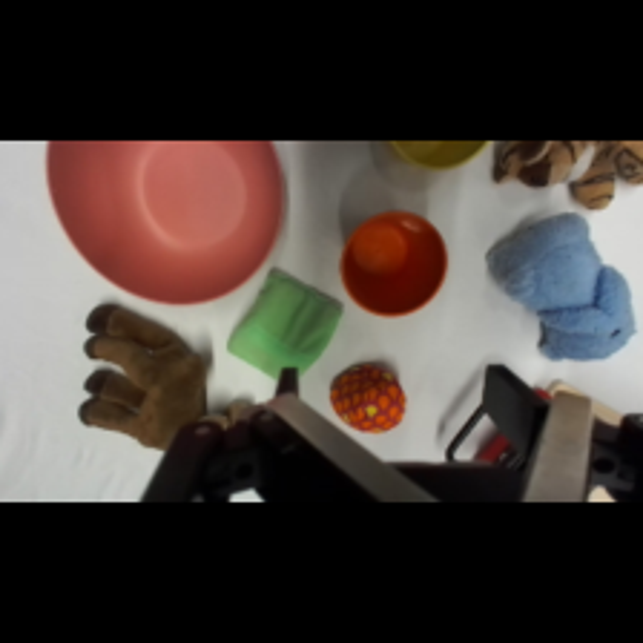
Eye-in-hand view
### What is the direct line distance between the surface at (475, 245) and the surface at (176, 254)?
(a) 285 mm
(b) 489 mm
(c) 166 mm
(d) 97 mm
a

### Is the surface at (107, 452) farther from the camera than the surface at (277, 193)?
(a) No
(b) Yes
b

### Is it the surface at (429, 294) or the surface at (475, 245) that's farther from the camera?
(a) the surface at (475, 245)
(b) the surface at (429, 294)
a

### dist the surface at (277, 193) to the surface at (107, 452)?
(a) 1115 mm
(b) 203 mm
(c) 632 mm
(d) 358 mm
d

